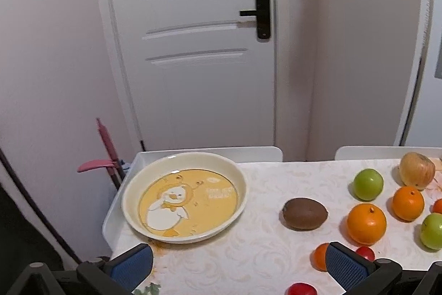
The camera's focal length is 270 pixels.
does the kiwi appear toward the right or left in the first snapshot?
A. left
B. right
B. right
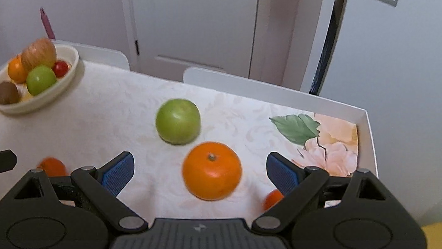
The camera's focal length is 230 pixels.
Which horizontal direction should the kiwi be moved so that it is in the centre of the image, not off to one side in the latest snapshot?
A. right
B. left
A. right
